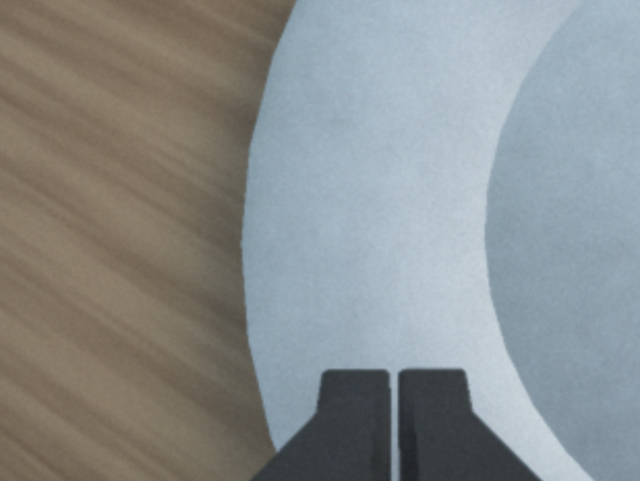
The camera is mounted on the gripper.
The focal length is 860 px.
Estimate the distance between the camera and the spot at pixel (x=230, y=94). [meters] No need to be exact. 0.20 metres
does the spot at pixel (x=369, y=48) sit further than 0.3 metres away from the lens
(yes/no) no
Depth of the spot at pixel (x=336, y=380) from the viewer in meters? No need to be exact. 0.11 metres
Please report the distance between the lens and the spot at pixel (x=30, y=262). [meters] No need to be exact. 0.22 metres
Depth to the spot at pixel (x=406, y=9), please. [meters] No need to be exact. 0.17 metres
